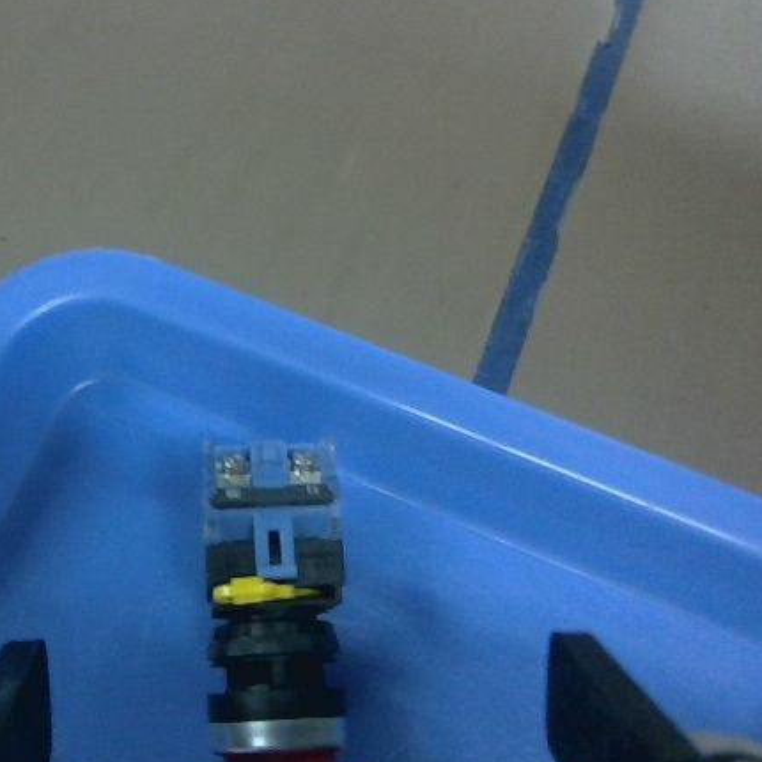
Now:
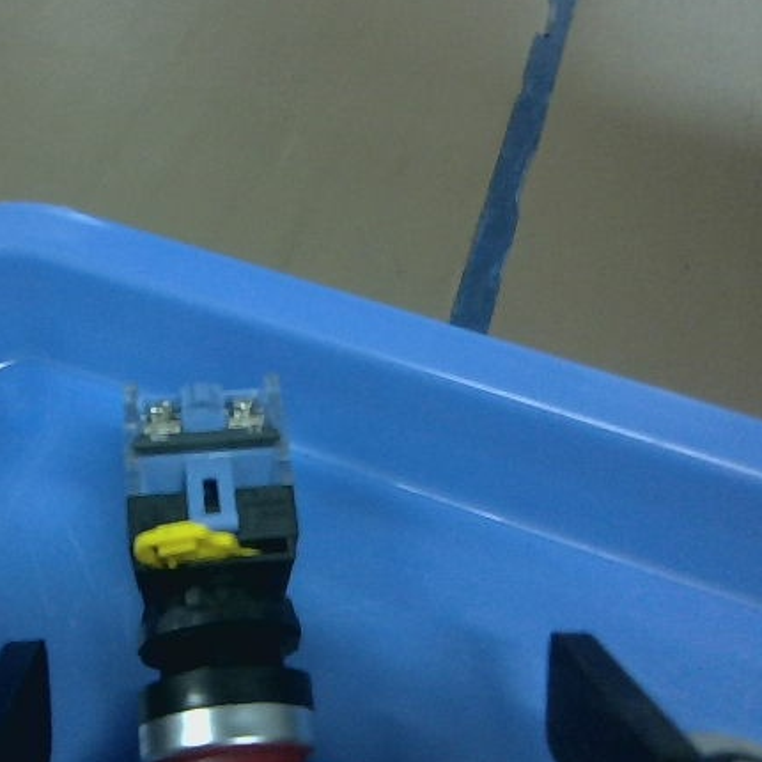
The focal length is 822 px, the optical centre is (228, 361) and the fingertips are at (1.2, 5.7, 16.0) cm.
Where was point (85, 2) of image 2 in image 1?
out of view
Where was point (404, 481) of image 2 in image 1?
[434, 506]
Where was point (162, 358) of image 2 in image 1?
[231, 391]
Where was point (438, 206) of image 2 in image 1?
[483, 233]
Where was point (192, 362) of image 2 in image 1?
[258, 398]
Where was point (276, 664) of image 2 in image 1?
[318, 685]
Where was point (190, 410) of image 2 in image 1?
[258, 466]
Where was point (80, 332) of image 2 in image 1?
[158, 362]
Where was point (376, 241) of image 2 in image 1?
[423, 268]
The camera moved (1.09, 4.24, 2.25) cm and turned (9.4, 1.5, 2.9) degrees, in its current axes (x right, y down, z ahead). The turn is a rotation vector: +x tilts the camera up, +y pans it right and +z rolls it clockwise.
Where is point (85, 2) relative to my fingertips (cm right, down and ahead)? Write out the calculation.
Same point in image 1: out of view, so can't triangulate
Depth ≈ 27.8 cm
Right of the camera = (x - centre x) × depth / focal length = (85 - 228) × 27.8 / 822 = -4.8 cm
Down from the camera = (y - centre y) × depth / focal length = (2 - 361) × 27.8 / 822 = -12.1 cm
From the fingertips = (right, down, depth) - fingertips = (-4.8, -12.1, 27.8) - (1.2, 5.7, 16.0) = (-6.0, -17.8, 11.8) cm
If I closed now, would that point be between the fingertips? no
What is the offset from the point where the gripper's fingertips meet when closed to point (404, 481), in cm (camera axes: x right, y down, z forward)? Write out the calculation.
Same point in image 1: (434, 506)
Lens distortion: small
With the camera's turn undone = (434, 506) rotated by (-9.4, -1.5, -2.9) degrees = (430, 638)
Parallax in y = 638 - 481 = 157 px
Pixels from centre = 638 - 361 = 277 px
Depth = (focal length × move down - pixels from centre × move ahead) / parallax = (822 × 4.24 - 277 × 2.25) / 157 = (3485.28 - 623.25) / 157 = 2862.03 / 157 = 18.2 cm
Right of the camera = (x - centre x) × depth / focal length = (404 - 228) × 18.2 / 822 = 3.9 cm
Down from the camera = (y - centre y) × depth / focal length = (481 - 361) × 18.2 / 822 = 2.7 cm
From the fingertips = (right, down, depth) - fingertips = (3.9, 2.7, 18.2) - (1.2, 5.7, 16.0) = (2.7, -3.0, 2.2) cm
If I closed now, would that point be between the fingertips? no
